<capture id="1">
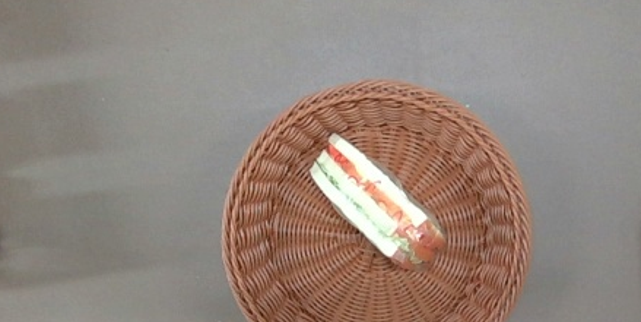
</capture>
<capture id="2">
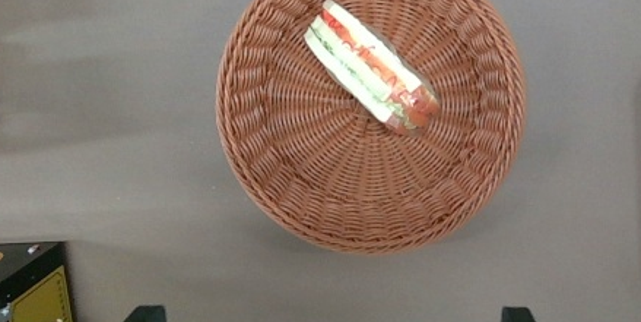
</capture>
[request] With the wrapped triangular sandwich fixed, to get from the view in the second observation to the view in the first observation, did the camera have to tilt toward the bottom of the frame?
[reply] no
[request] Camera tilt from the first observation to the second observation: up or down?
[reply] down
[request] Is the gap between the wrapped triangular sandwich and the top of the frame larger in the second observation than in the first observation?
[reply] no
